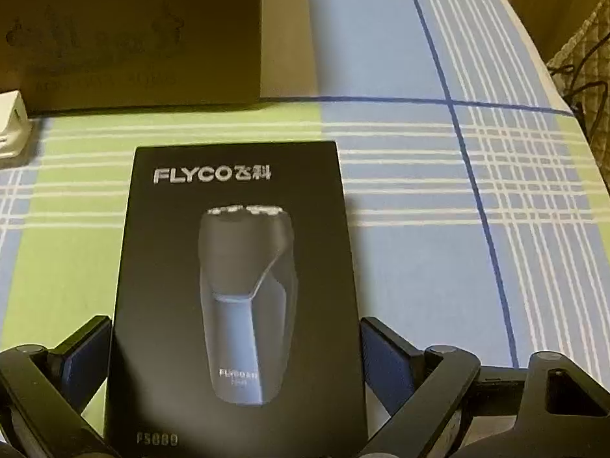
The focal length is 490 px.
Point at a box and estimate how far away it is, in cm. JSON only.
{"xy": [235, 355], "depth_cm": 12.8}
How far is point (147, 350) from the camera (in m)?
0.130
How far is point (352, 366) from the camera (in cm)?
12.5
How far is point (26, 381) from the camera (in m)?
0.080
